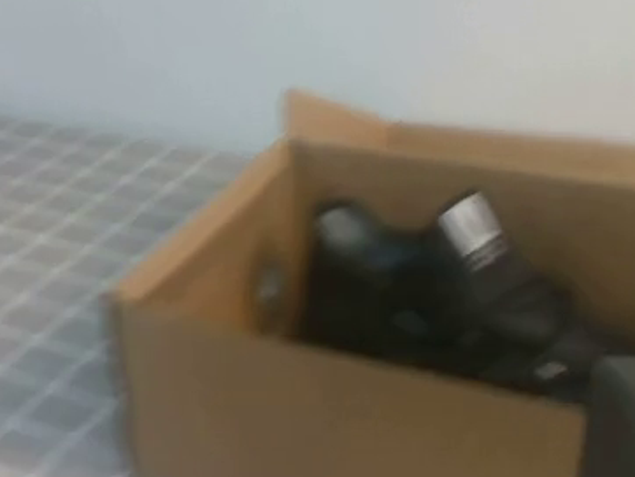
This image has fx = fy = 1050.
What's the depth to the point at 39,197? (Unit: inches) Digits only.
37.2
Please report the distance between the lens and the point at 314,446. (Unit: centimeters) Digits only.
53.5
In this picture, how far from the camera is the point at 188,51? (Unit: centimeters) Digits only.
98.8
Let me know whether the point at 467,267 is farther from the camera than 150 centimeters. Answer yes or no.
No.
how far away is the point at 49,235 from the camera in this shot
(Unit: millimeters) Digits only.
880
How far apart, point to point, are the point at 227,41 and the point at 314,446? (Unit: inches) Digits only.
20.5
